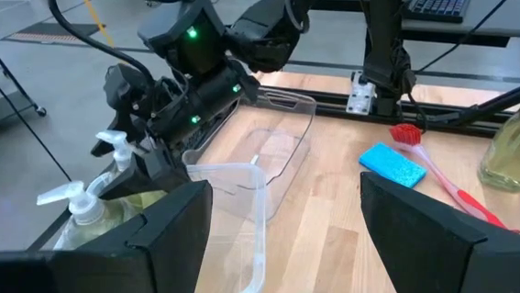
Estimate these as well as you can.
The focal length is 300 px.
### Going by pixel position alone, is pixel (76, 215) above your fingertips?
no

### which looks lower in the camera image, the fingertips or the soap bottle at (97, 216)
the soap bottle at (97, 216)

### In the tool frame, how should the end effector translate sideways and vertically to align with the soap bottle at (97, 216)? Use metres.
left 0.177 metres, then down 0.134 metres

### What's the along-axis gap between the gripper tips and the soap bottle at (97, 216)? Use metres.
0.164 metres

